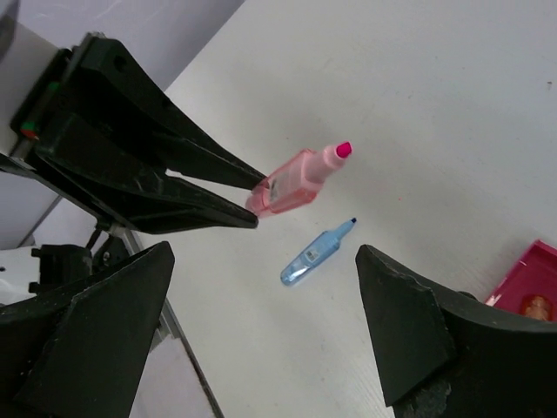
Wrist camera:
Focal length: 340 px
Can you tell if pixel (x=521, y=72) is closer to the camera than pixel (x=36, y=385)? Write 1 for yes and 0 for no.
0
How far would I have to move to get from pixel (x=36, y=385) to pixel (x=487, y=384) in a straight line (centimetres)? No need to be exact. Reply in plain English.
The distance of pixel (x=36, y=385) from pixel (x=487, y=384) is about 9 cm.
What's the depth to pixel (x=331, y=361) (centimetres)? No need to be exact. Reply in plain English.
Pixel (x=331, y=361) appears at a camera distance of 38 cm.
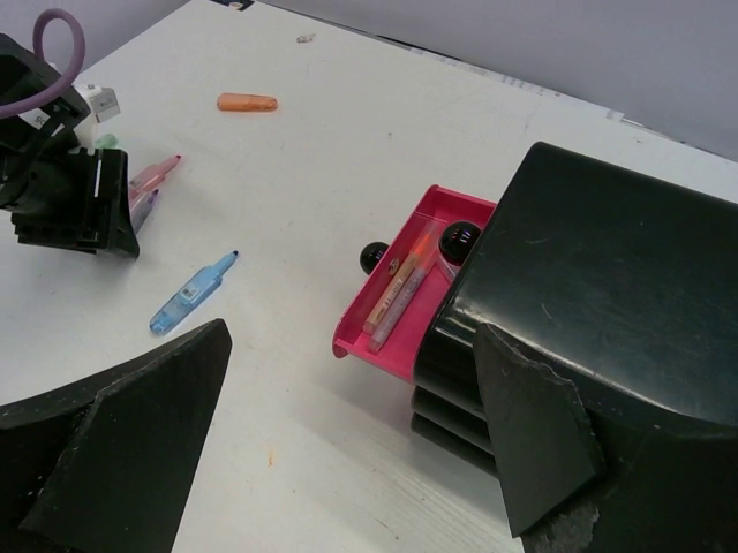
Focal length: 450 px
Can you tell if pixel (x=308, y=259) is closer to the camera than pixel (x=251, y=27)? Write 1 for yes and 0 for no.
1
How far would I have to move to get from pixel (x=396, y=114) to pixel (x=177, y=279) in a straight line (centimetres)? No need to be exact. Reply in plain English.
The distance of pixel (x=396, y=114) from pixel (x=177, y=279) is about 35 cm.
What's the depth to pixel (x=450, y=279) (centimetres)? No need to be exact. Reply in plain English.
Pixel (x=450, y=279) appears at a camera distance of 37 cm.
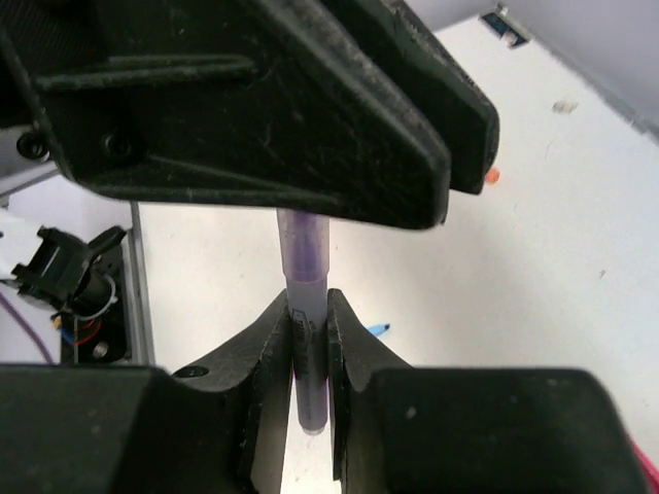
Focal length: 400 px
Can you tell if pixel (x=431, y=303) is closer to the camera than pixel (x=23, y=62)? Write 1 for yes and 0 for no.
0
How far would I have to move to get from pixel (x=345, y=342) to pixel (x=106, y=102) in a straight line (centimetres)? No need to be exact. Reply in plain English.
The distance of pixel (x=345, y=342) from pixel (x=106, y=102) is about 8 cm.
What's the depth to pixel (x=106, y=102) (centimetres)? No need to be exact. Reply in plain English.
Pixel (x=106, y=102) appears at a camera distance of 9 cm.
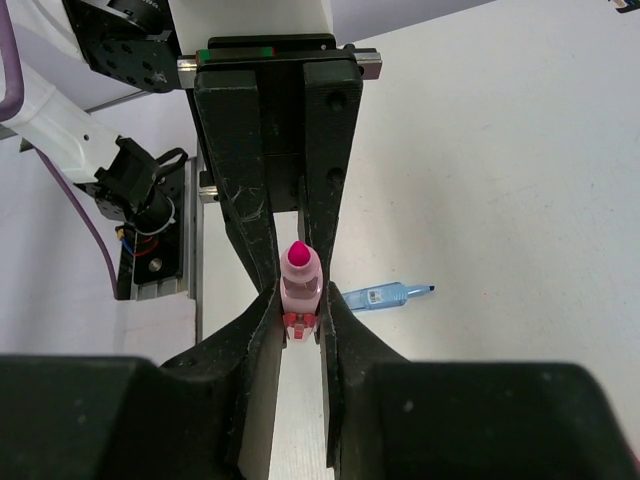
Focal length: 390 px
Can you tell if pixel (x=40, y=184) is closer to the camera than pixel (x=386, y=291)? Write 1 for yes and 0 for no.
0
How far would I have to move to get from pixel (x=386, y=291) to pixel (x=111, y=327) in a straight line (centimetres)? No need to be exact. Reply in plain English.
The distance of pixel (x=386, y=291) from pixel (x=111, y=327) is about 37 cm.
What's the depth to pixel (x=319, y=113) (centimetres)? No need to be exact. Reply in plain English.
Pixel (x=319, y=113) appears at a camera distance of 15 cm.
